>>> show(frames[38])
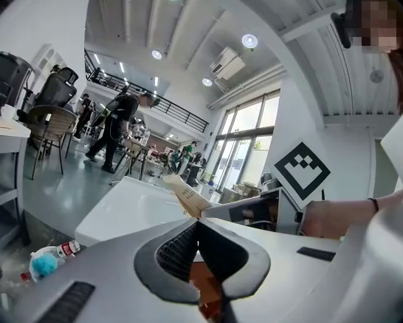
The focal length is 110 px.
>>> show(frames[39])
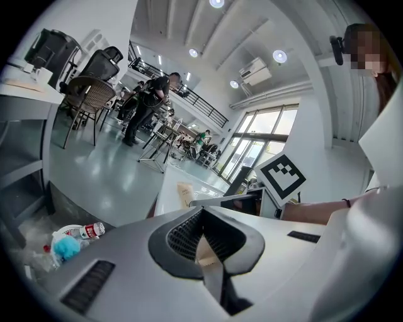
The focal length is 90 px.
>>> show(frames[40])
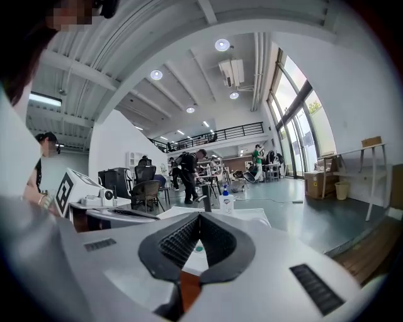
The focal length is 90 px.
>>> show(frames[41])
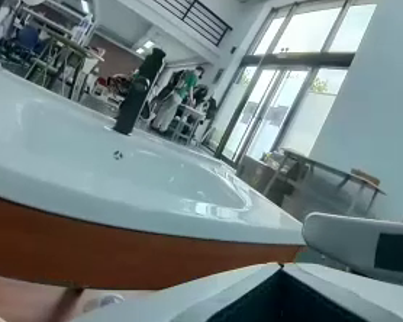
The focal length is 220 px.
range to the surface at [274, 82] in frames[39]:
3.03 m
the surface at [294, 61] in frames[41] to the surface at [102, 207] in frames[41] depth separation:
3.51 m
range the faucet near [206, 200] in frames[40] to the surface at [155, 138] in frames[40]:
8.69 m
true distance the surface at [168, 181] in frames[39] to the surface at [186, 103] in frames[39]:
5.96 m
